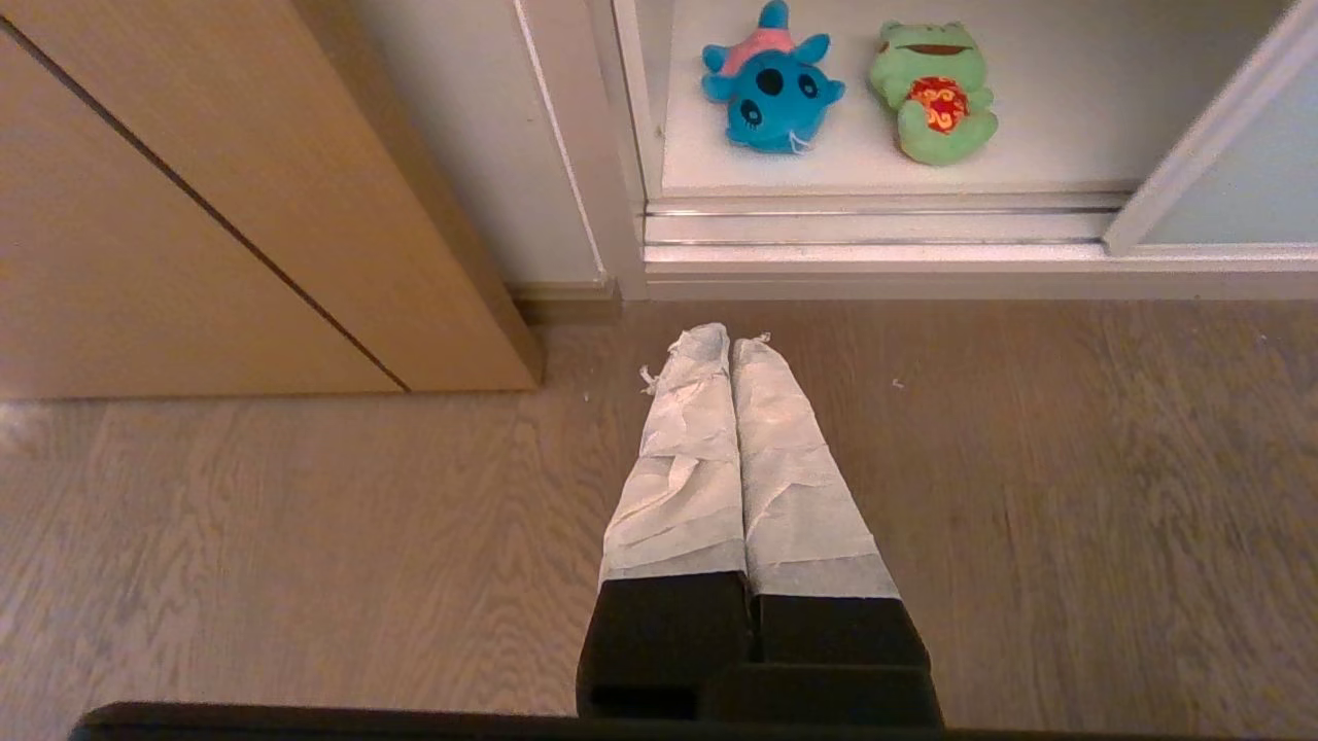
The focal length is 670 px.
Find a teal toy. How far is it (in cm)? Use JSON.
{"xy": [927, 73], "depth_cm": 77.3}
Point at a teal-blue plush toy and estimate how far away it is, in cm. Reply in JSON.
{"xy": [766, 78], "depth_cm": 79.3}
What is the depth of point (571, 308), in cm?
83.5
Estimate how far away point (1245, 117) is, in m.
0.58
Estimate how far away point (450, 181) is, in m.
0.64
